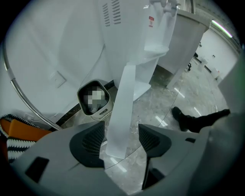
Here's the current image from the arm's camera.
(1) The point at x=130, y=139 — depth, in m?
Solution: The camera is 0.405m from the point at x=130, y=139.
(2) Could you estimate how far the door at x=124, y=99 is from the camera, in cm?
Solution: 15.2cm, roughly.
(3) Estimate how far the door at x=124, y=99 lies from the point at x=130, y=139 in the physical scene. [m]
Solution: approx 0.428m
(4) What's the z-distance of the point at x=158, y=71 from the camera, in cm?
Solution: Approximately 79.3cm.
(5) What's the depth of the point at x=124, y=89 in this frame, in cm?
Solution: About 16.6cm from the camera.
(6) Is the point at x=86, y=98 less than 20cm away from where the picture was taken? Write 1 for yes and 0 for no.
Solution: 0
